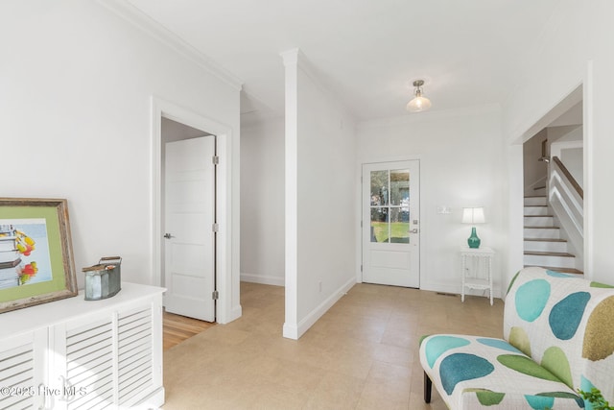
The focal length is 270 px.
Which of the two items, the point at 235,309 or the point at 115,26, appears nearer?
the point at 115,26

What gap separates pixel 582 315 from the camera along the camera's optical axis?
120 centimetres

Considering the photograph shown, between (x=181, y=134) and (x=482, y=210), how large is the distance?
4390 millimetres

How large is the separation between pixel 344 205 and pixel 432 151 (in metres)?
1.62

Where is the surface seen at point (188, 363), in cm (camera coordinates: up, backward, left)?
(-128, -221, 96)

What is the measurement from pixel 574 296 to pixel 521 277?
0.43m

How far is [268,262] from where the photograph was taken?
15.4ft

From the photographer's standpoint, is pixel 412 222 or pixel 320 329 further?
pixel 412 222

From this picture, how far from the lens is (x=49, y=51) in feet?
5.34

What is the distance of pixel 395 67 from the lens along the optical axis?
9.55ft

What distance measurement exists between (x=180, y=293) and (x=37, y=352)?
2.05 m

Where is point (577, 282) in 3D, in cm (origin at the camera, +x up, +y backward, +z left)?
(-39, -137, -136)

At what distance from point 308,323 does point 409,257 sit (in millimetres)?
2223

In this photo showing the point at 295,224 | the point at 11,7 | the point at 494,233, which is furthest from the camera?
the point at 494,233

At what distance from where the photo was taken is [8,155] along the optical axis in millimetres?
1463

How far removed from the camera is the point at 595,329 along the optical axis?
3.68 feet

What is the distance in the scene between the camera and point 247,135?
4.89 m

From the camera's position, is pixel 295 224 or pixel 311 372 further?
pixel 295 224

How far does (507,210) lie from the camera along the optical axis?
351 cm

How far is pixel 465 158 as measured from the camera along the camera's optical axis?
4.05 meters

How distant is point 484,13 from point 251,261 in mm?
4386

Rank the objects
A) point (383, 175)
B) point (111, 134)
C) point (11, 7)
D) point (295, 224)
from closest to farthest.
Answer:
point (11, 7) → point (111, 134) → point (295, 224) → point (383, 175)

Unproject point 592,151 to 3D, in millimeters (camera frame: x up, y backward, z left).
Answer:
(311, -1576, -1653)
